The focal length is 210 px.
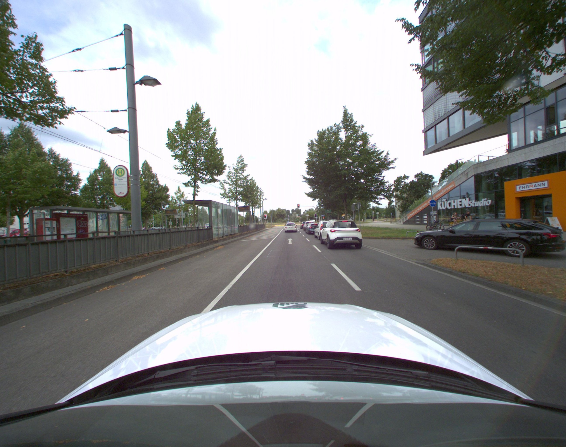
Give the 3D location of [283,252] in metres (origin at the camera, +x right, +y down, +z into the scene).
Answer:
(-0.18, 1.49, 10.47)

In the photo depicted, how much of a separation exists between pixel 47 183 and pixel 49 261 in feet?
50.2

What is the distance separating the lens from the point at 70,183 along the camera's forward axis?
2618cm

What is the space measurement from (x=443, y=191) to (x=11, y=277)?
111ft

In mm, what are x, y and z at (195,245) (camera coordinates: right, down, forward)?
(-4928, 1248, 11409)

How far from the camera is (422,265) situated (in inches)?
277

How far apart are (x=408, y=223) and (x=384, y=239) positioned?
23.8 meters

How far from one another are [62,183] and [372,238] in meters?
35.3

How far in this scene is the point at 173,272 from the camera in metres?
6.62

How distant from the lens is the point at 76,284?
499cm

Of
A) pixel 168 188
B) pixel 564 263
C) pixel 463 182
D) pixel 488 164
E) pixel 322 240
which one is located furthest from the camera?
pixel 168 188

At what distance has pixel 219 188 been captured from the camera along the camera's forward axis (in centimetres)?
2271

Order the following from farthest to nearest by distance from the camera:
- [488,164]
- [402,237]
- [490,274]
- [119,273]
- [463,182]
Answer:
[463,182] > [488,164] > [402,237] > [119,273] > [490,274]

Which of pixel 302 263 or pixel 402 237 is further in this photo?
pixel 402 237

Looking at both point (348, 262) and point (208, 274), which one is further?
point (348, 262)

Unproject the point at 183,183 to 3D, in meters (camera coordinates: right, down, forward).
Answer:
(-6.50, -2.41, 13.30)

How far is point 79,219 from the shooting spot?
17471mm

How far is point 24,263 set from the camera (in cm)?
419

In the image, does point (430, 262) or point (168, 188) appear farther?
point (168, 188)

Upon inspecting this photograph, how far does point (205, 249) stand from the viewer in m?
11.5

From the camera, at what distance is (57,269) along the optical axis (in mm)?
4794

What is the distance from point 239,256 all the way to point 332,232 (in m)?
5.03

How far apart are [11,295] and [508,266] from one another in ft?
37.4
